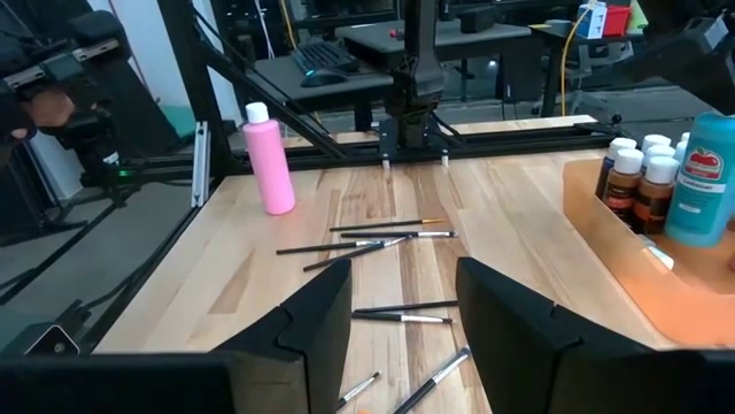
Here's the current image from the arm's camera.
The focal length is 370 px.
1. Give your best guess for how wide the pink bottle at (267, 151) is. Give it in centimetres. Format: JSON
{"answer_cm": 4.8}
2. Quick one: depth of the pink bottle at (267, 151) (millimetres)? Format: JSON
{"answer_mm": 516}
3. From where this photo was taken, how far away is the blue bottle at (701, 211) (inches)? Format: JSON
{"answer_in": 14.5}
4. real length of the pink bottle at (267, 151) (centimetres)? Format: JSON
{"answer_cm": 16.4}
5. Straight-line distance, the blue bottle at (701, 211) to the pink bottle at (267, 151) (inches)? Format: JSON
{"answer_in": 19.9}
